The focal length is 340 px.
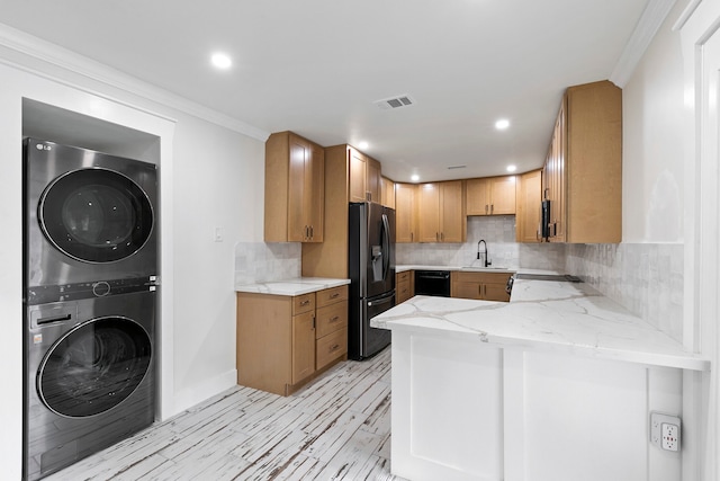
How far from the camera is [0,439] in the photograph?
5.32ft

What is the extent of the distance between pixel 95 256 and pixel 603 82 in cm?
327

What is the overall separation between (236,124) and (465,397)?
2694mm

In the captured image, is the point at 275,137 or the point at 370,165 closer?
the point at 275,137

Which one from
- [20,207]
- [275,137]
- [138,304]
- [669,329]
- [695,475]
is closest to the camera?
[695,475]

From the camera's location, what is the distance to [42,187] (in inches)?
69.2

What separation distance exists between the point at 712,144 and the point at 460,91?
58.0 inches

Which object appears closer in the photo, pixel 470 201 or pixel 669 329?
pixel 669 329

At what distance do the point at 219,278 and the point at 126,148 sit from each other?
47.5 inches

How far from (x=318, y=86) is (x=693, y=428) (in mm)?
2468

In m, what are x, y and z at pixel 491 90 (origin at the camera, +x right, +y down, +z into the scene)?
(0.90, -1.03, 2.31)

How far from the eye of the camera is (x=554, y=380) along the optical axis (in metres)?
1.42

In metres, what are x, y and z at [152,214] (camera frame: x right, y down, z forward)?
(-1.41, -0.18, 2.28)

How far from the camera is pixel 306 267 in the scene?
379 centimetres

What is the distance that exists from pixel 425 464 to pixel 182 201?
233 cm

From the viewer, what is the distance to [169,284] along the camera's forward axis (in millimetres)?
2393

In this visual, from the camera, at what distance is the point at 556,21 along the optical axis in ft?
5.21

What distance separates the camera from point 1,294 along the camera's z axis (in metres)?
1.63

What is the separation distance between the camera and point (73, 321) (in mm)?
1866

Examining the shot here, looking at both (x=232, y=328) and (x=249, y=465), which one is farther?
(x=232, y=328)

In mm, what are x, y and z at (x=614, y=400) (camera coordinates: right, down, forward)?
(1005, 630, 1327)

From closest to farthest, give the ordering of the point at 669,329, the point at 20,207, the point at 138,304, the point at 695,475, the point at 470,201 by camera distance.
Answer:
the point at 695,475 → the point at 669,329 → the point at 20,207 → the point at 138,304 → the point at 470,201

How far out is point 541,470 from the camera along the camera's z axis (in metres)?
1.44
